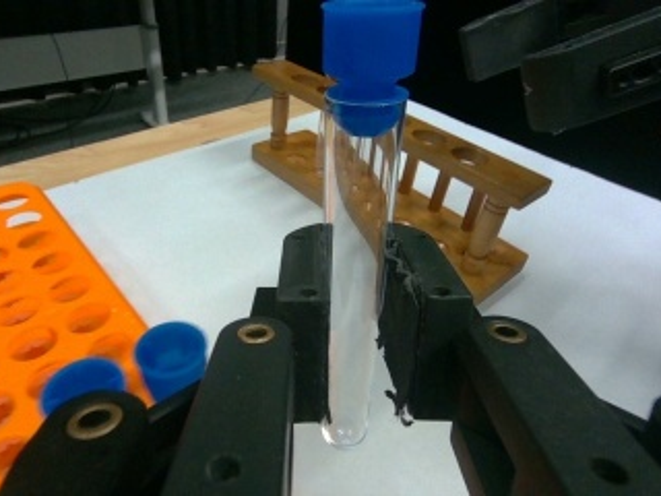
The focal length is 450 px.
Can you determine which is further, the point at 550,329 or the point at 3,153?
the point at 3,153

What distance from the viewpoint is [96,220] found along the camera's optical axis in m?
0.32

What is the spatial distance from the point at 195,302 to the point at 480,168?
0.18 metres

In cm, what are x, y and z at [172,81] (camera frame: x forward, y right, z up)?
(224.0, -80.4, 84.5)

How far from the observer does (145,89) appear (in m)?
2.10

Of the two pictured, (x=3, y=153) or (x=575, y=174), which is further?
(x=3, y=153)

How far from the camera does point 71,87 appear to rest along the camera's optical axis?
1.92 m

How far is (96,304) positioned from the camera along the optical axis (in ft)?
0.64

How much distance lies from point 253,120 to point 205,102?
173.6 cm

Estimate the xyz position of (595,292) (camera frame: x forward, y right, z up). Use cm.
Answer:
(32.1, 18.6, -3.1)

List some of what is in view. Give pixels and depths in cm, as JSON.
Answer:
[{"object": "blue-capped tube", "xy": [360, 226], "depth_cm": 7.5}]

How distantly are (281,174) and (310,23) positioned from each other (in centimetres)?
116.1

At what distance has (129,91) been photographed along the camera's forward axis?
2077 millimetres

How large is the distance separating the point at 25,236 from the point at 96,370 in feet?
0.57

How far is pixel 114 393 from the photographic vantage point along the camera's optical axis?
6.3cm

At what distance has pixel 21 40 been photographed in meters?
1.36

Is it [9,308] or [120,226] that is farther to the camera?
[120,226]

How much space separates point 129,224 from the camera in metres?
0.32
